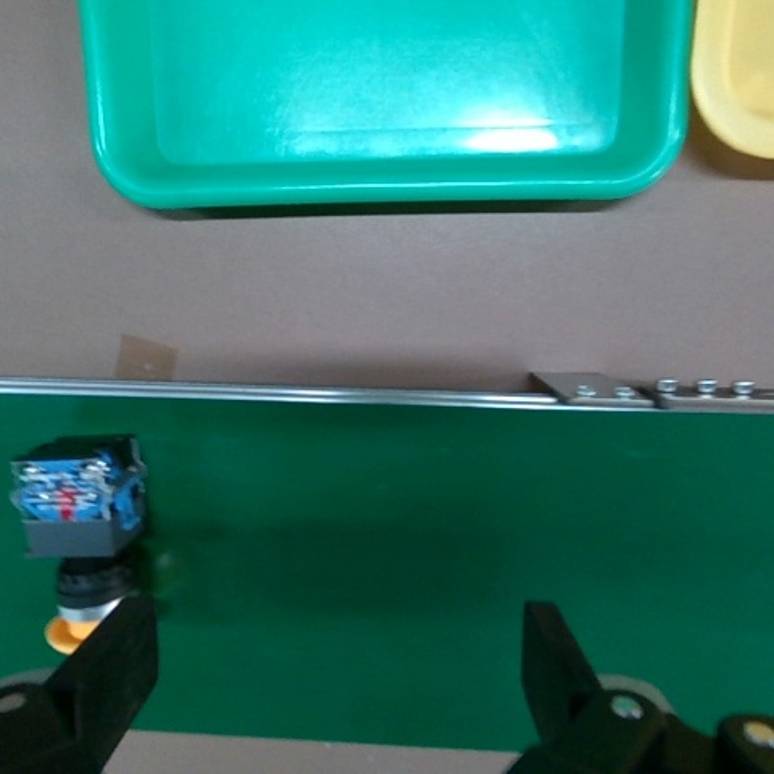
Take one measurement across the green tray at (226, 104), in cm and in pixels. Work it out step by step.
Physical size ≈ 25.0 cm
Edge pixels: (89, 104), (687, 104)
Size in pixels = 687 − 89 = 598 px
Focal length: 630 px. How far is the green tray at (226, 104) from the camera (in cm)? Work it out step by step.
Distance = focal length × physical size ÷ size in pixels = 630 × 25.0 ÷ 598 = 26.3 cm
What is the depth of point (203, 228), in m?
0.30
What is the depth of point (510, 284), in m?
0.29
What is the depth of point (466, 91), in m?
0.28
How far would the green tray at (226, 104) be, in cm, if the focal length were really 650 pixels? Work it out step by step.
Distance = focal length × physical size ÷ size in pixels = 650 × 25.0 ÷ 598 = 27.2 cm
